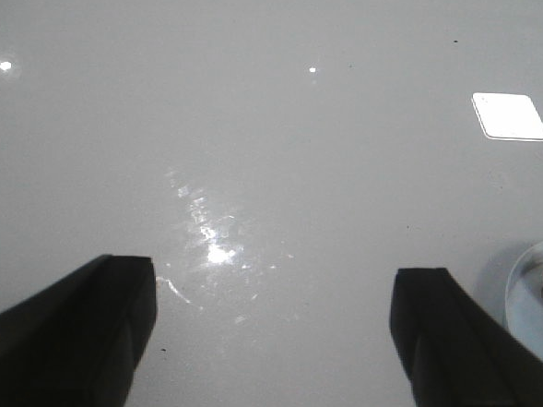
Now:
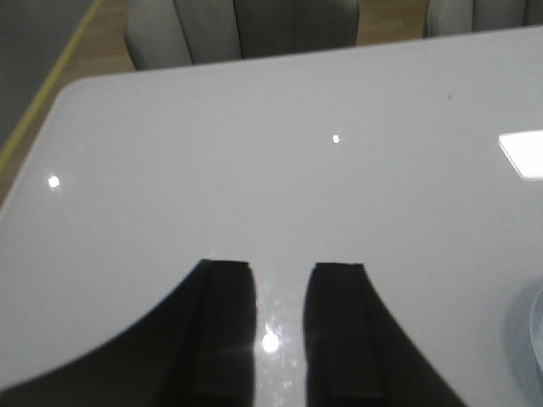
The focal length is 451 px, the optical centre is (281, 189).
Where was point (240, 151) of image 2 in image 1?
[213, 66]
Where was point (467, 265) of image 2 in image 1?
[447, 221]
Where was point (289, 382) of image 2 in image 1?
[248, 326]
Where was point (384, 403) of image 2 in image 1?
on the gripper
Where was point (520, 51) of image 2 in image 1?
out of view
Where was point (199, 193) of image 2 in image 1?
[163, 107]
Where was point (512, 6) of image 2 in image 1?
out of view
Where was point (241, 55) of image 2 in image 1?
out of view
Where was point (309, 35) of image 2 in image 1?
out of view
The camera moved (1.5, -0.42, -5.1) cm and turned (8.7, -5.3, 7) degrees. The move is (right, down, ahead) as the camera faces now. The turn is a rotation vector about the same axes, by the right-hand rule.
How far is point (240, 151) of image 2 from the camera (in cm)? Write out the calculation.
Match in image 1: (213, 66)
Lens distortion: small
With the camera's turn undone = (213, 66) rotated by (-8.7, 5.3, -7) degrees = (247, 144)
Disparity in x = 247 - 240 = 7 px, too small to triangulate
Depth by eye ≈ 62.3 cm
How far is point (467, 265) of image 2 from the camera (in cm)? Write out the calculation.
Match in image 1: (447, 221)
Lens distortion: small
With the camera's turn undone = (447, 221) rotated by (-8.7, 5.3, -7) degrees = (507, 269)
Disparity in x = 507 - 467 = 40 px
Pixels from centre = 507 - 281 = 226 px
Depth = (focal length · move right - pixels from centre · move ahead) / disparity = (451 · 1.5 - 226 · (-5.1)) / 40 = (676.5 - (-1152.6)) / 40 = 1829.1 / 40 = 45.7 cm
